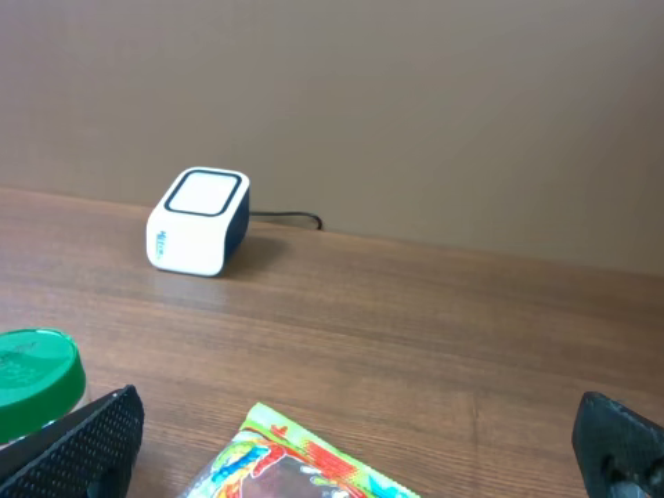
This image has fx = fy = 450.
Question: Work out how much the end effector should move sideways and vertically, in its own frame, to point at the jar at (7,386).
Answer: left 177 mm, then down 85 mm

